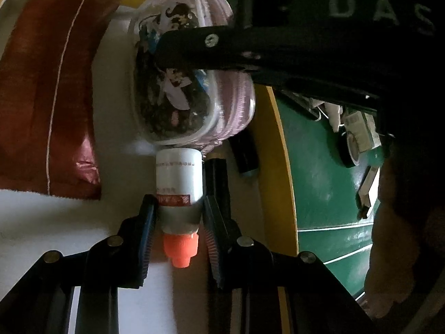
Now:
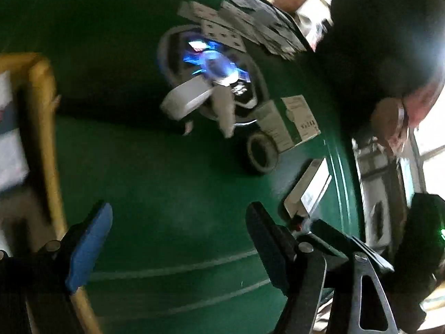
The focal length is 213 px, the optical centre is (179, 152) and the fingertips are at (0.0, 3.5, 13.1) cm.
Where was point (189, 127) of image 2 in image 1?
[320, 116]
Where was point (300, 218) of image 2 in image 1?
[367, 208]
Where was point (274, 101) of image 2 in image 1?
[361, 112]
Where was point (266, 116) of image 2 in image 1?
[354, 123]
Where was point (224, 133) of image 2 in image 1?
[333, 128]
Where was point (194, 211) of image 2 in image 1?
[321, 182]
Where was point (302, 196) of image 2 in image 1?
[369, 191]
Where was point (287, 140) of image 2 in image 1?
[366, 143]
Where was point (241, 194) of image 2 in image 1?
[339, 177]
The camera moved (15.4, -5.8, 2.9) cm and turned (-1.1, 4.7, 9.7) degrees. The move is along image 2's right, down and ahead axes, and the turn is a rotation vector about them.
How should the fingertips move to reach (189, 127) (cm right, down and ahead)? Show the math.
Match in image 1: (320, 116)
Lens distortion: too large to triangulate
Depth ≈ 23.5 cm
Right of the camera = (x − centre x) × depth / focal length = (189 − 179) × 23.5 / 213 = 1.1 cm
Down from the camera = (y − centre y) × depth / focal length = (127 − 152) × 23.5 / 213 = -2.8 cm
Offset = (right, down, depth) − fingertips = (1.1, -2.8, 23.5) − (0.0, 3.5, 13.1) = (1.1, -6.3, 10.4) cm
Would closing now pinch that exact spot? no
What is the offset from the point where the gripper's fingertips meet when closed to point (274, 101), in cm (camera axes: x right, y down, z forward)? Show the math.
Match in image 1: (361, 112)
Lens distortion: too large to triangulate
Depth ≈ 26.5 cm
Right of the camera ≈ 13.1 cm
Down from the camera ≈ -7.0 cm
Offset = (right, down, depth) − fingertips = (13.1, -7.0, 26.5) − (0.0, 3.5, 13.1) = (13.1, -10.5, 13.4) cm
Would closing now pinch that exact spot? no
